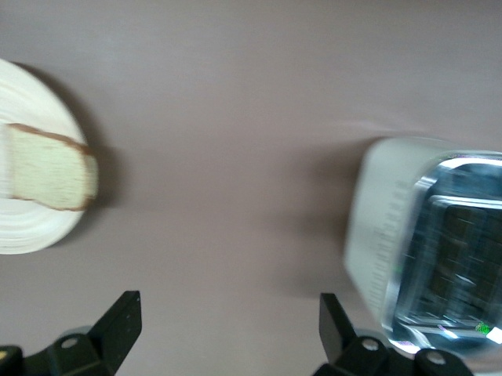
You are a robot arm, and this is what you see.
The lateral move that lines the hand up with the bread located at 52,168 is 27 centimeters to the left.
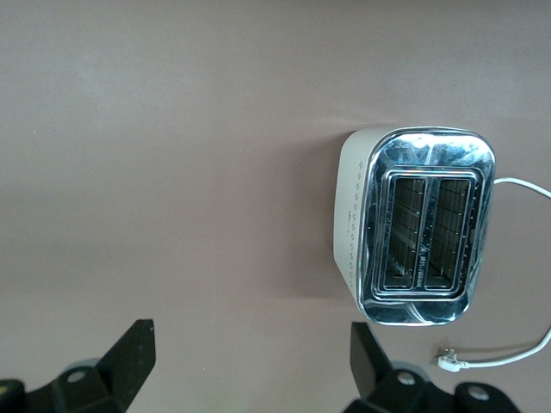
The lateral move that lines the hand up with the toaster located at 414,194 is 18 centimeters to the right.
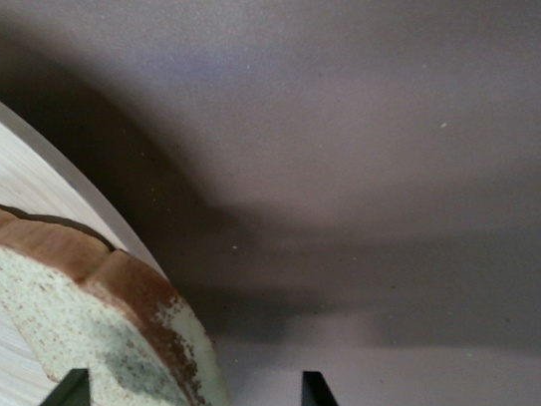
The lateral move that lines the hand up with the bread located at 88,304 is 4 centimeters to the left.
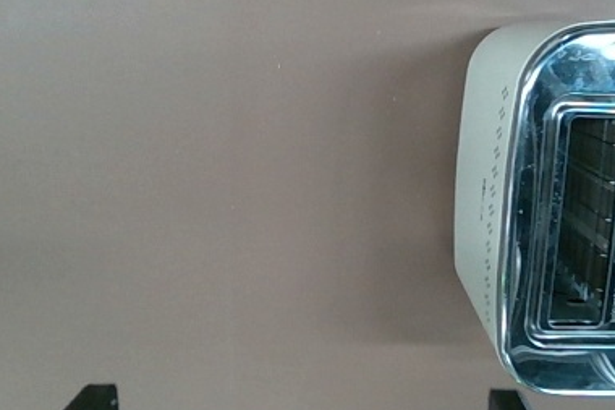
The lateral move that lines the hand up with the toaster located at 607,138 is 17 centimeters to the right.
